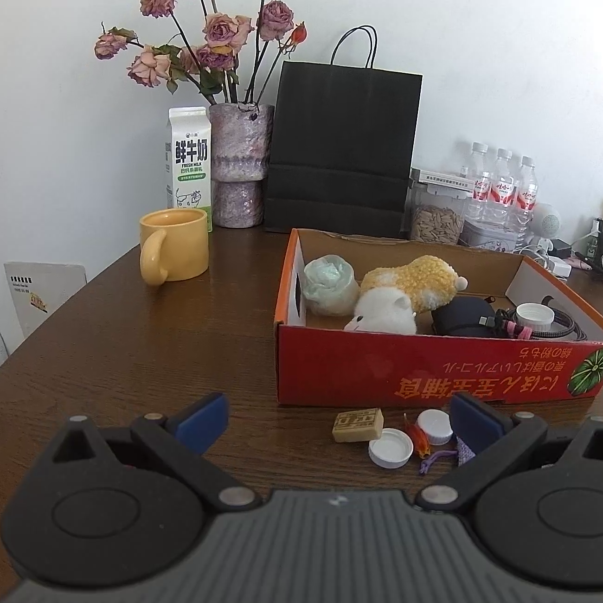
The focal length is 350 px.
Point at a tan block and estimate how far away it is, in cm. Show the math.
Pixel: (358, 425)
Opposite edges: (332, 428), (383, 424)
Size in the image = √((383 - 332)² + (428 - 424)²) = 51 px
Actual size ≈ 3.4 cm
Distance = focal length × actual size / size in the image = 350 × 3.4 / 51 = 23.3 cm
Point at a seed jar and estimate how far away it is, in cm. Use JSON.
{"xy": [437, 223], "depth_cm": 61.8}
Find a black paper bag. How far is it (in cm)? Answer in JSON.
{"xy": [342, 149], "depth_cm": 56.7}
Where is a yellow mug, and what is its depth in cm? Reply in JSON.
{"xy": [177, 251], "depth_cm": 39.4}
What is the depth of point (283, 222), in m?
0.626
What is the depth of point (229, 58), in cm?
41.8
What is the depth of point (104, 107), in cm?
57.6
